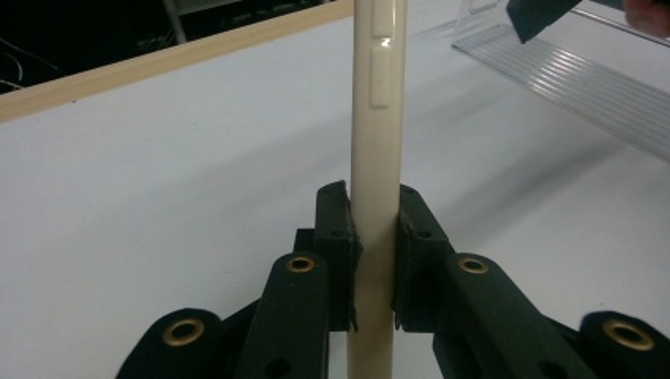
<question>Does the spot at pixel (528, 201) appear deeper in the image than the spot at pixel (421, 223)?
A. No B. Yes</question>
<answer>B. Yes</answer>
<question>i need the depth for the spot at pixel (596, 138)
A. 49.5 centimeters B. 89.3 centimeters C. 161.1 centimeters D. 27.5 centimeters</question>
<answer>D. 27.5 centimeters</answer>
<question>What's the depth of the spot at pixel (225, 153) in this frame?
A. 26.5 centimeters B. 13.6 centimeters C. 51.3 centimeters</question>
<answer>A. 26.5 centimeters</answer>
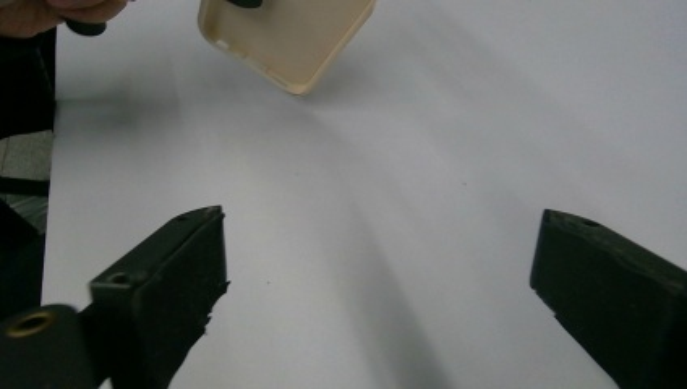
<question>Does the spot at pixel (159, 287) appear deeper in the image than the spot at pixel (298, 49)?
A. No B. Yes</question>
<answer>A. No</answer>
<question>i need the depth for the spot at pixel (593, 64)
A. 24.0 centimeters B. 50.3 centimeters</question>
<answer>A. 24.0 centimeters</answer>
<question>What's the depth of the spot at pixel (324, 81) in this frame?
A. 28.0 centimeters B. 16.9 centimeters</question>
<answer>A. 28.0 centimeters</answer>
